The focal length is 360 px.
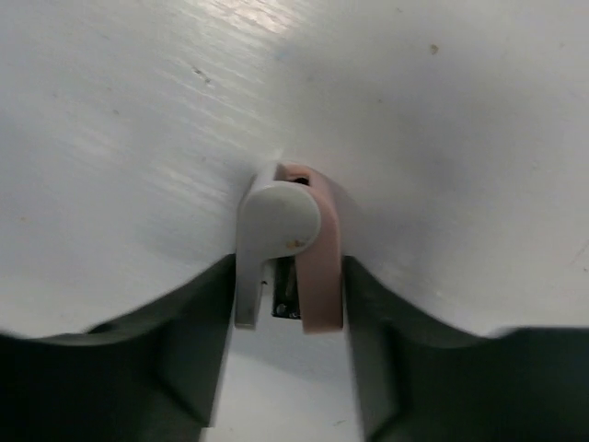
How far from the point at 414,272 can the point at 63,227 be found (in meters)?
0.145

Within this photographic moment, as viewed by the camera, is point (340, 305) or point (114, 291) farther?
point (114, 291)

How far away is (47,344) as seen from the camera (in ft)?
0.139

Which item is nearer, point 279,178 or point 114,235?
point 279,178

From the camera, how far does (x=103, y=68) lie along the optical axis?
12.1cm

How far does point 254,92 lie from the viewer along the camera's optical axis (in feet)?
0.402

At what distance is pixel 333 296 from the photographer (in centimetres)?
12.5

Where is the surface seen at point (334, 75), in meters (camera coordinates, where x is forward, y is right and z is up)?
(0.119, 0.011, 0.047)

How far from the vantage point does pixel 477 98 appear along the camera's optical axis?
12.0 cm

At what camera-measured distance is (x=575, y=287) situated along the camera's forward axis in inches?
5.80

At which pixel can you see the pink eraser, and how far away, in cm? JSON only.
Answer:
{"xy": [310, 241], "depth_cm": 11.6}

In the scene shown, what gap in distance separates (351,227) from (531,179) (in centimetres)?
6.8

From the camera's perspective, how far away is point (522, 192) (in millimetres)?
132

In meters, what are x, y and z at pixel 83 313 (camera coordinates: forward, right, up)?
(0.165, -0.101, -0.044)

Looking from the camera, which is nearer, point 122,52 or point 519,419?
point 519,419

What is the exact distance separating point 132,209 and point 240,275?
5.5cm

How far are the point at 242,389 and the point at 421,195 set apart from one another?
0.128m

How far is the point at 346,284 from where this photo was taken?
12.4 centimetres
